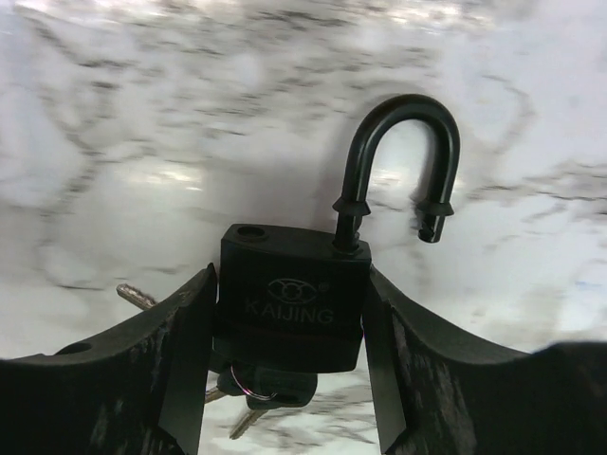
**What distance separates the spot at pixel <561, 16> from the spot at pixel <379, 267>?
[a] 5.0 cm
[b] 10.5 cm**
b

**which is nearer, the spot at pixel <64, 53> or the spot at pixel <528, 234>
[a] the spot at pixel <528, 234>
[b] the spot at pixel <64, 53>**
b

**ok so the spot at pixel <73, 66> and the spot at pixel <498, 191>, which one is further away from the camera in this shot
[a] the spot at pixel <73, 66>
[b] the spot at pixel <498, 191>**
b

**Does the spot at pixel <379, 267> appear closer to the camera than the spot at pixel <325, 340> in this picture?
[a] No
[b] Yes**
a

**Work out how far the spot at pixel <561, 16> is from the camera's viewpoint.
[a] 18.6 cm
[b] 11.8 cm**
b

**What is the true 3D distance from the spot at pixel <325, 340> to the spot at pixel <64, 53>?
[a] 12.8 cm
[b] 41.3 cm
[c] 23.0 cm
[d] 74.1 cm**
a

